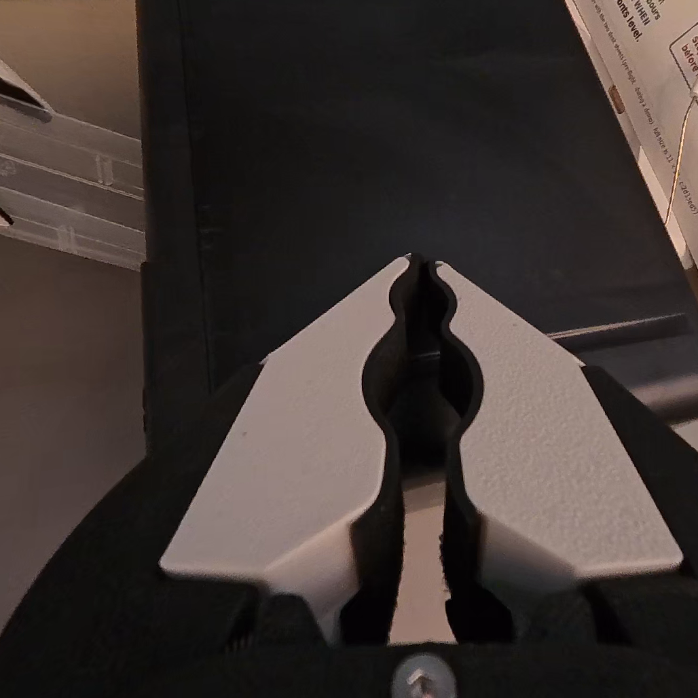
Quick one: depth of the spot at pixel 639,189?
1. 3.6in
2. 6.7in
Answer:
2
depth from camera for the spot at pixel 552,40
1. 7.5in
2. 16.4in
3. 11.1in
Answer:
1
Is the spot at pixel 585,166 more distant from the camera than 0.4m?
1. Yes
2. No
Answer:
2
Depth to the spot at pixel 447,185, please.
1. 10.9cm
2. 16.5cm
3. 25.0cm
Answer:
2
